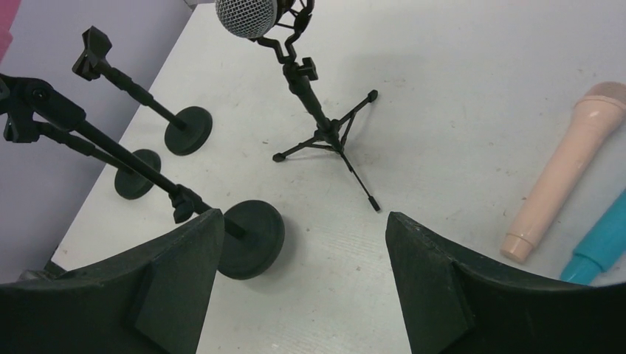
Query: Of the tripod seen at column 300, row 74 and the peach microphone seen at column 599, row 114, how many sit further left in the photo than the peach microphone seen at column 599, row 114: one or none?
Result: one
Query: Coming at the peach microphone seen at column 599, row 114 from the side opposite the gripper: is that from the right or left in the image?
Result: right
